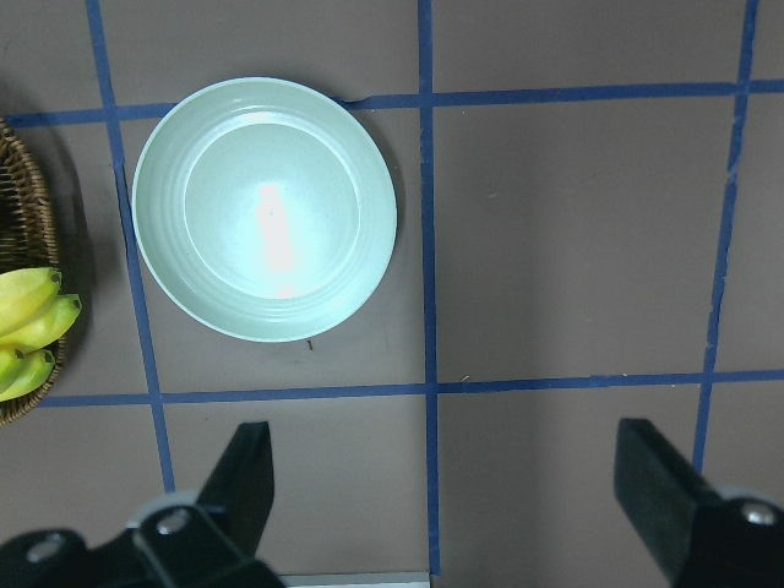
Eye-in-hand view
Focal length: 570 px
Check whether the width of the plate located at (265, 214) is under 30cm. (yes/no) yes
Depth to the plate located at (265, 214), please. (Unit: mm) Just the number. 445
